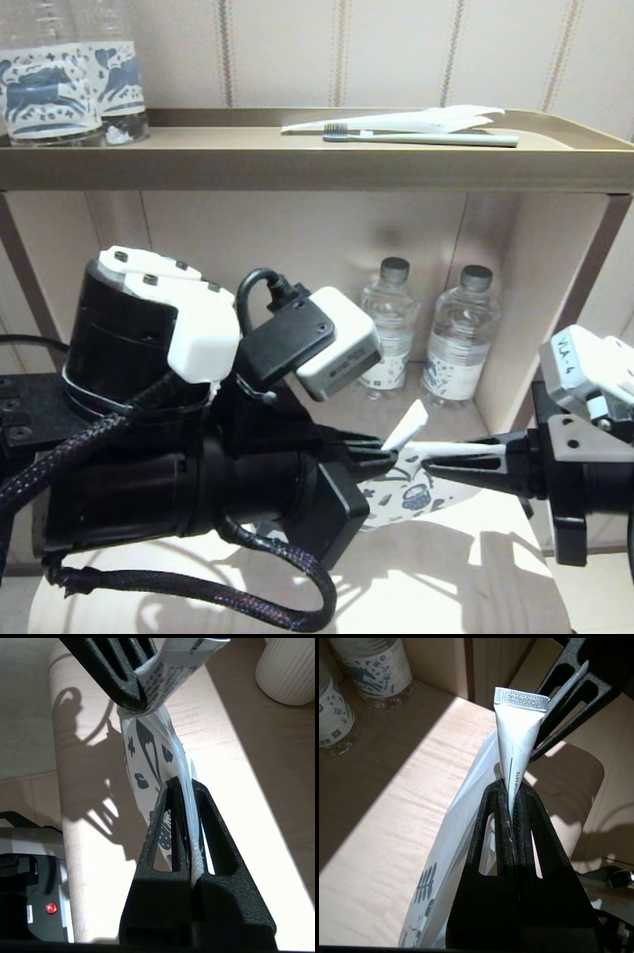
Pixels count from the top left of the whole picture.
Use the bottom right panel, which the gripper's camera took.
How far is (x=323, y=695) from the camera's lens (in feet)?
0.882

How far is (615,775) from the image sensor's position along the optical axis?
115.0cm

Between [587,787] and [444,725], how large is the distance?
182 millimetres

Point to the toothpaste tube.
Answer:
[518, 732]

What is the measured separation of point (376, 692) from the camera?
12.98 inches

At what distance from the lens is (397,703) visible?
1.177 feet

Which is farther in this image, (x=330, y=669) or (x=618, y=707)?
(x=618, y=707)

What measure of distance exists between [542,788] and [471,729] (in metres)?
0.112

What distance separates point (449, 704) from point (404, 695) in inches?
2.18

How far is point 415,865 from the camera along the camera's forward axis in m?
0.276

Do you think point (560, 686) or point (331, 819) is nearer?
point (560, 686)

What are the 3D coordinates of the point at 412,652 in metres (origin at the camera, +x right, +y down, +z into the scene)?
(-0.077, -0.172, 0.346)

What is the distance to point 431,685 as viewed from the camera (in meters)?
0.379

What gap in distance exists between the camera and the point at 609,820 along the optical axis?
1.066m

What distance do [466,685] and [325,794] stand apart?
0.202m

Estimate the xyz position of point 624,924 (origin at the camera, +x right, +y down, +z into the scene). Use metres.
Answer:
(0.386, 0.337, 0.722)

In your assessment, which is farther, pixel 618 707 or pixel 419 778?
pixel 618 707

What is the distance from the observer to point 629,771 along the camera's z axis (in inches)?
45.66
